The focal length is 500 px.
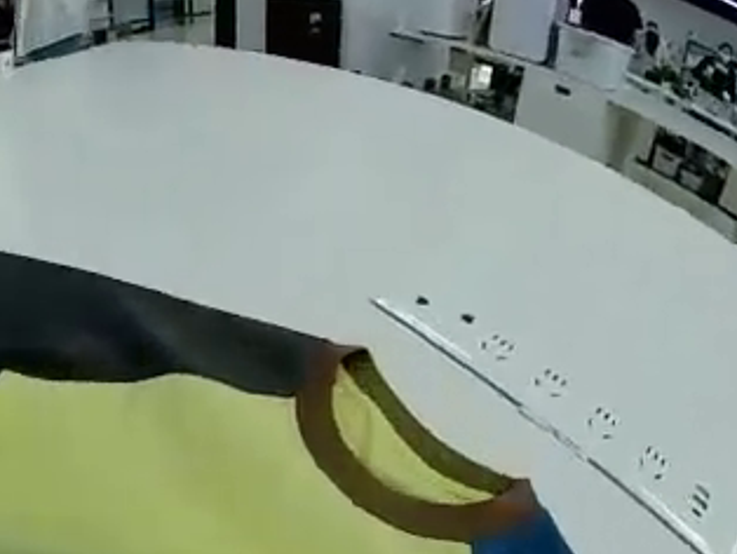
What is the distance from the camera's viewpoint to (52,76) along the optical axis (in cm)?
99.0

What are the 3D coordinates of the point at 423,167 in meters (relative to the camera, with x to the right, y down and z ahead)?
(0.068, -0.130, 0.582)

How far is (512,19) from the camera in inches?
75.34

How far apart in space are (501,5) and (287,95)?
1599mm

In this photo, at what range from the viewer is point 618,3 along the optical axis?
119.30 inches

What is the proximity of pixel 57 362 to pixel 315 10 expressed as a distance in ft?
7.995

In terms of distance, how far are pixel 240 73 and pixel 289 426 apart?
0.903 m

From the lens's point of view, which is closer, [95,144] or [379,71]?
[95,144]

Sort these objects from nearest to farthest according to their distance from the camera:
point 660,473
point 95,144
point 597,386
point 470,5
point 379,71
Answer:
point 660,473 < point 597,386 < point 95,144 < point 470,5 < point 379,71

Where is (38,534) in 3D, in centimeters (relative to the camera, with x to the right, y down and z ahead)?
(-13.2, 10.3, 14.8)

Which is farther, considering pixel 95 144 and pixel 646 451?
pixel 95 144

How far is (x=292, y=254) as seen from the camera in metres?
0.379

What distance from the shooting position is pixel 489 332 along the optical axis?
334mm

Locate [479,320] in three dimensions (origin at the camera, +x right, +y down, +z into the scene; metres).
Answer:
(0.079, 0.029, 0.344)

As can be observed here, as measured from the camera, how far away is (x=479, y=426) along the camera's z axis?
264 mm

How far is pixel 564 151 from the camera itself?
786 millimetres

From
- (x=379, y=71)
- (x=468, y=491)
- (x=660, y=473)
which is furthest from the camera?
(x=379, y=71)

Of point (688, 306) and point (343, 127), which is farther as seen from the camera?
point (343, 127)

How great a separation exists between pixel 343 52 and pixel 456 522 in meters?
2.526

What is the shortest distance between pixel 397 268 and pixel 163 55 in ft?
3.730

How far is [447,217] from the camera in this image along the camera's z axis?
18.71 inches

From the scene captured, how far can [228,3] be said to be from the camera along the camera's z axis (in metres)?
2.864

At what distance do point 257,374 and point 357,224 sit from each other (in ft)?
0.684
